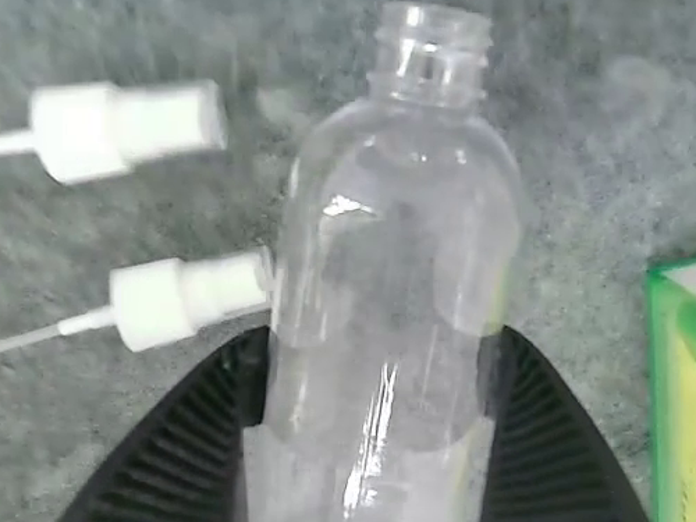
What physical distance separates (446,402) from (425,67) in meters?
0.07

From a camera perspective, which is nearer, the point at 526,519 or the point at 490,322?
the point at 526,519

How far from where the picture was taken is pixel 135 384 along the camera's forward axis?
0.20m

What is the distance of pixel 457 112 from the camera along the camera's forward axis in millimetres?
126

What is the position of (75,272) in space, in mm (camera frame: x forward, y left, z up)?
(185, 77, -3)

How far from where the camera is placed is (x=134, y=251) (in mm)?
183

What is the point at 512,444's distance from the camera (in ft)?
0.33

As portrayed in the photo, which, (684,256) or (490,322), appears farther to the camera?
(684,256)

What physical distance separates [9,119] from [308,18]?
0.08 m

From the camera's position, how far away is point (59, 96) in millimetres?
154

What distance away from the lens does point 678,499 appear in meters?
0.19

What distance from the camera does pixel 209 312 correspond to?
0.573ft

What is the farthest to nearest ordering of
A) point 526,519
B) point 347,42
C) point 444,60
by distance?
1. point 347,42
2. point 444,60
3. point 526,519

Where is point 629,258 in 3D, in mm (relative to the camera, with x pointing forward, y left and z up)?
(189, -87, 1)

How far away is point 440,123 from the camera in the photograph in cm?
12.6

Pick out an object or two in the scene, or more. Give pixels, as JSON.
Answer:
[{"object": "clear open-necked bottle", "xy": [397, 231]}]

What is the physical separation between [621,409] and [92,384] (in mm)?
169

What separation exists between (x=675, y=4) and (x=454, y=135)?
88 mm
